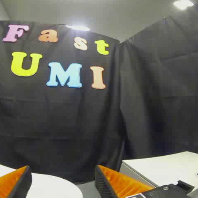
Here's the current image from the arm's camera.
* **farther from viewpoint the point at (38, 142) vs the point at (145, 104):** The point at (145, 104)
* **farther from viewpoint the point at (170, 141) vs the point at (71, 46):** The point at (71, 46)
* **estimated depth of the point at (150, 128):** 43.5 inches
